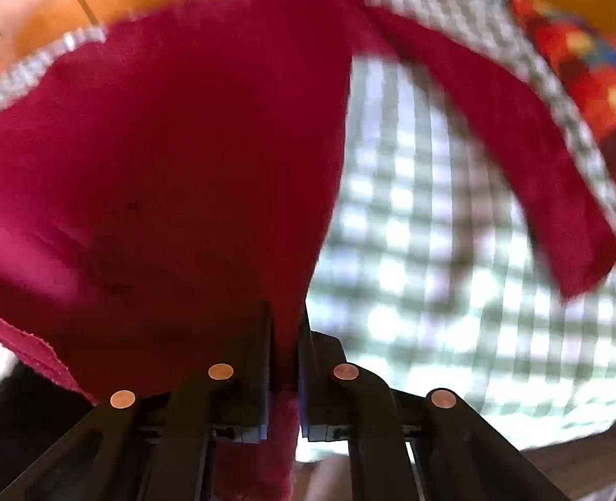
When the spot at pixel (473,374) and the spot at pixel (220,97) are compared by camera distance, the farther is the spot at pixel (220,97).
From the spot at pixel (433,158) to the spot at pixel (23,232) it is 30 cm.
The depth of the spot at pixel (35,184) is 17 cm.
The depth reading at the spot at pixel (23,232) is 15 cm.
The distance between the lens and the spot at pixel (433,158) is 22 cm.
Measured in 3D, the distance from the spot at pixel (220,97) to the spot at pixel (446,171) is 17 cm.
